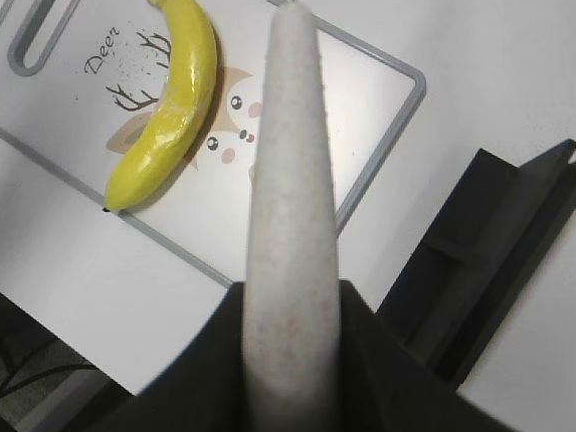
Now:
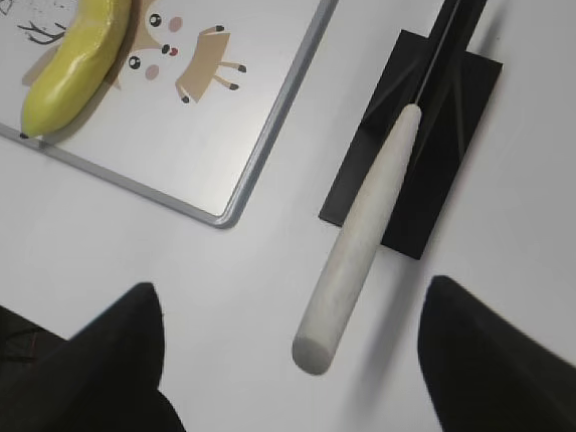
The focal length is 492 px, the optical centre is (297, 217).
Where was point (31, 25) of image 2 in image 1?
[119, 89]
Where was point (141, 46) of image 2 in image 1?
[220, 127]
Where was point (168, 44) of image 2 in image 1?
[246, 130]
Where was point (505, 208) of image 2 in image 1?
[555, 350]
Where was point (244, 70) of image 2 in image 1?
hidden
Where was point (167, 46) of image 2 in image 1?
[245, 132]
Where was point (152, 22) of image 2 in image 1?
[233, 104]
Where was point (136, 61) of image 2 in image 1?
[214, 142]
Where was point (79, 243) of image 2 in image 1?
[148, 307]
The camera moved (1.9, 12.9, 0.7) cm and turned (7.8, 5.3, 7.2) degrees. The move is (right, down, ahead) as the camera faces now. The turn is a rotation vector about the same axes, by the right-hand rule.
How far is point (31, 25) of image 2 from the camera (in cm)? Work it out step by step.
Match in image 1: (119, 89)
Lens distortion: small
Without the rotation = (119, 89) rotated by (-7.8, -5.3, -7.2) degrees = (60, 181)
Shift in y = 181 − 25 = 156 px
Pixels from centre = 181 − 217 = -36 px
Depth = (focal length × move down − pixels from centre × move ahead) ÷ shift = (492 × 12.9 − (-36) × 0.7) ÷ 156 = (6346.8 − (-25.2)) ÷ 156 = 6372 ÷ 156 = 40.8 cm
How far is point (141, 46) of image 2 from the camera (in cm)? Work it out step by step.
Match in image 1: (220, 127)
Lens distortion: small
Without the rotation = (220, 127) rotated by (-7.8, -5.3, -7.2) degrees = (167, 207)
Shift in y = 207 − 46 = 161 px
Pixels from centre = 207 − 217 = -10 px
Depth = (focal length × move down − pixels from centre × move ahead) ÷ shift = (492 × 12.9 − (-10) × 0.7) ÷ 161 = (6346.8 − (-7)) ÷ 161 = 6353.8 ÷ 161 = 39.5 cm
